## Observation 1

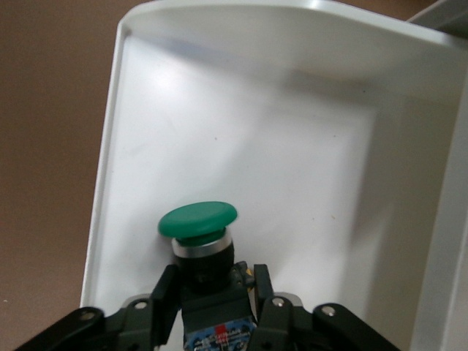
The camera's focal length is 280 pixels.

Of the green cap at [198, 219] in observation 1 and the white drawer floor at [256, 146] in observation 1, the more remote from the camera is the white drawer floor.
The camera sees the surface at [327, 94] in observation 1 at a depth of six inches.
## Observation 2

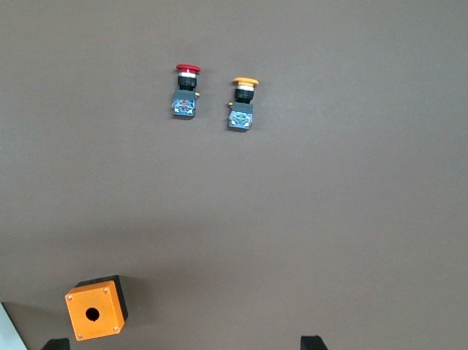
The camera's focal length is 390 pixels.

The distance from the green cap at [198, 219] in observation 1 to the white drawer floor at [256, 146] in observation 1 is two inches.
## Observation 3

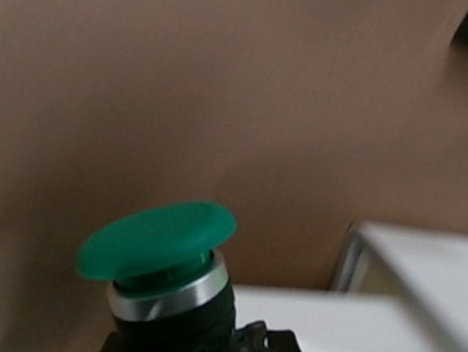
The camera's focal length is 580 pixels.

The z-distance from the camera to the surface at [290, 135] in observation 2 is twenty-five inches.
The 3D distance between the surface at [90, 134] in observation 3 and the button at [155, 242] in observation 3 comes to nine inches.
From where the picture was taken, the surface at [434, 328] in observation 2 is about twenty-seven inches away.
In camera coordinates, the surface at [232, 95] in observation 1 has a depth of six inches.
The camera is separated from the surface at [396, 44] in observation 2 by twenty-five inches.
